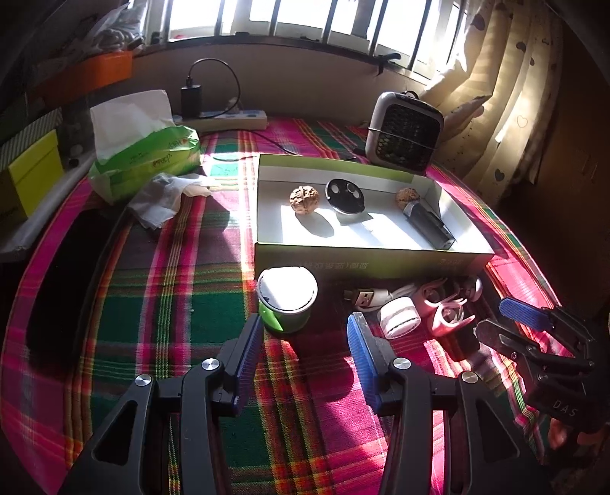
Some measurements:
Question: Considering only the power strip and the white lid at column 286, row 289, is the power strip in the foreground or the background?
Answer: The background.

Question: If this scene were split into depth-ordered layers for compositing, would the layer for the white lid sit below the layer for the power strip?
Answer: No.

